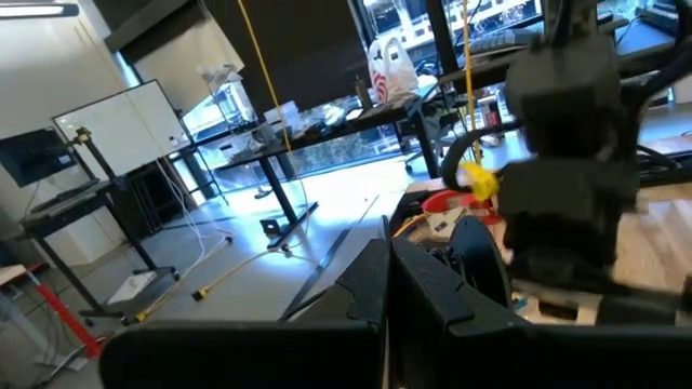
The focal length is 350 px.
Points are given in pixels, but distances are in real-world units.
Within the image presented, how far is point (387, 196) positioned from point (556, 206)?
2.957 metres

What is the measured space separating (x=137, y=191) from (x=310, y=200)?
224.2cm

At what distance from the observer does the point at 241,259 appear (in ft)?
9.885

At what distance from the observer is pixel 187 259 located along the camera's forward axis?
3405 millimetres

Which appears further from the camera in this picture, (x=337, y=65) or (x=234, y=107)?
(x=234, y=107)

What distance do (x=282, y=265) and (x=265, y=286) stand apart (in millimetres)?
254

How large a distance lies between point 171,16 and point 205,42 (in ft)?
1.644

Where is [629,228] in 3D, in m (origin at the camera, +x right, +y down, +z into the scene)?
(0.399, 0.044, 0.491)

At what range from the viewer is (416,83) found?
2.167 m

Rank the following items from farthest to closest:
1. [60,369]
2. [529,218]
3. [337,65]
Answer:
[337,65]
[60,369]
[529,218]

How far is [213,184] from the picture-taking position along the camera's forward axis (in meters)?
4.768

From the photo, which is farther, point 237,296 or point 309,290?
point 237,296

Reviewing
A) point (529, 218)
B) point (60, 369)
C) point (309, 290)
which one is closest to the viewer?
point (529, 218)

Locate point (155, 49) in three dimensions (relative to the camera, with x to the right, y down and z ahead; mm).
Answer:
(-2259, -1733, 4031)

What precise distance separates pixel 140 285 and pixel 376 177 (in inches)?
93.00

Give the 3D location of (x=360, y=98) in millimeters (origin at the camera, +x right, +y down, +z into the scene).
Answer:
(73, -632, 2232)

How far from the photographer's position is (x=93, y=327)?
2.780 m

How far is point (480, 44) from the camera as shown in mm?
1059

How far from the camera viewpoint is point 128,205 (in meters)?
4.099

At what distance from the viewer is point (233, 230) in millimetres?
3724

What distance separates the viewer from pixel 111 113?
3.595m

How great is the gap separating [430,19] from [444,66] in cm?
13.7

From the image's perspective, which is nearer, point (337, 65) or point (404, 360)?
point (404, 360)
